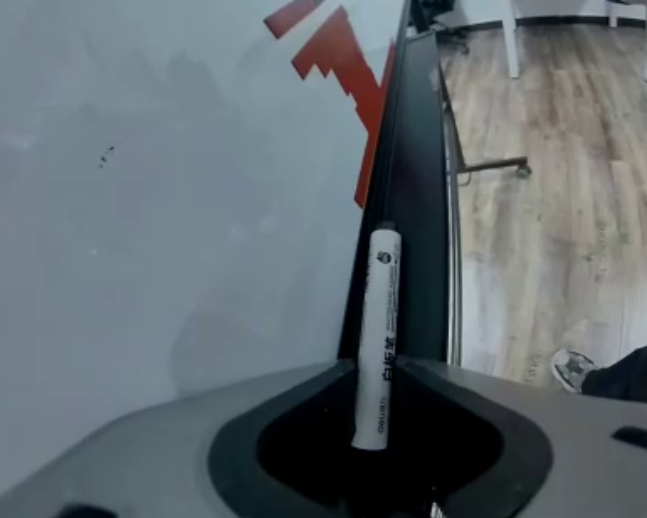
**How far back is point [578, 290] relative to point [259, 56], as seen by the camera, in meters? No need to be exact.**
0.53 m.

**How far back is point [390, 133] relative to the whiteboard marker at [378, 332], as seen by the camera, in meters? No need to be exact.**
0.06 m.

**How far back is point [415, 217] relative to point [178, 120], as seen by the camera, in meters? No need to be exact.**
0.07 m.

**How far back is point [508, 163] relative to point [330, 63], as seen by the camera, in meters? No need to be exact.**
0.74 m.

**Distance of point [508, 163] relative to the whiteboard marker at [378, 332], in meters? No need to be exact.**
1.15 m.

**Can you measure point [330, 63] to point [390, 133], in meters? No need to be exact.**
0.08 m.

